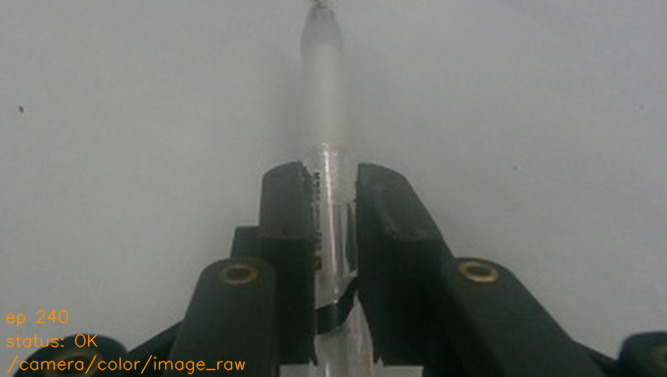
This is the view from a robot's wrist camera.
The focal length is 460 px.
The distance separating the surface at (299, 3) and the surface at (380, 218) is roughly 113 millimetres.
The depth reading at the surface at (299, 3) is 169 millimetres.
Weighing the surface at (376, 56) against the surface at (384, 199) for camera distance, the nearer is the surface at (384, 199).
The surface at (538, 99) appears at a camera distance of 155 millimetres.
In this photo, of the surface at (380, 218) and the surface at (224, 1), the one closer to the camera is the surface at (380, 218).
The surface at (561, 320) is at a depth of 120 millimetres.
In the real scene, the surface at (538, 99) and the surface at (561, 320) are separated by 72 millimetres, point to point.
